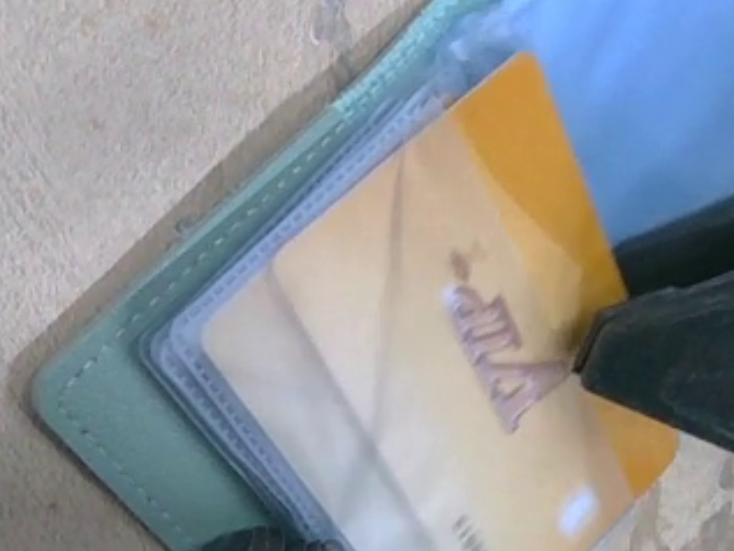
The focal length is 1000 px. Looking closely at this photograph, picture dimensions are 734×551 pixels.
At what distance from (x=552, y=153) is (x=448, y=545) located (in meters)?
0.06

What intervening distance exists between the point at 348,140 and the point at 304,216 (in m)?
0.01

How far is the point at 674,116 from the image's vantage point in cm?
18.7

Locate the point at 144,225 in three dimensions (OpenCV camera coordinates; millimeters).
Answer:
(-30, -6, 135)

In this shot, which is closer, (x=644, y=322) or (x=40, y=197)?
(x=40, y=197)

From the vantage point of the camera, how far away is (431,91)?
0.502ft

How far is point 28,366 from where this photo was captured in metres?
0.13

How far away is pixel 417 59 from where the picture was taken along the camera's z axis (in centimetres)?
15.6

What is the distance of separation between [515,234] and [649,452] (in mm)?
55

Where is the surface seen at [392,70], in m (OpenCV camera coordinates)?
(0.004, -0.030, 0.154)

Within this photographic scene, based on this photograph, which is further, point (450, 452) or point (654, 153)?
point (654, 153)

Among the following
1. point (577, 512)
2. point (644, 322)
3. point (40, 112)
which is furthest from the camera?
point (577, 512)

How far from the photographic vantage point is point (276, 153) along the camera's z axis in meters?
0.14

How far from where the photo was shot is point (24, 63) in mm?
123

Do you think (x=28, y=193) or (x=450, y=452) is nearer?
(x=28, y=193)

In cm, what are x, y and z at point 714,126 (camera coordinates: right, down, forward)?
(6.5, -2.7, 19.3)

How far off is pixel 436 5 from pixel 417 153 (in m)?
0.03

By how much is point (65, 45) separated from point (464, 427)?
8.1cm

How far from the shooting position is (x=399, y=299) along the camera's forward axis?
149mm

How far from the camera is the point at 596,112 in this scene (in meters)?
0.17

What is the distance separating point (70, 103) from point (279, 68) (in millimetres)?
31

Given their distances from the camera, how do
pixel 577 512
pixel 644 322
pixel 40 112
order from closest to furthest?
pixel 40 112
pixel 644 322
pixel 577 512

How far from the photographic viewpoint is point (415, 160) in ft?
0.48
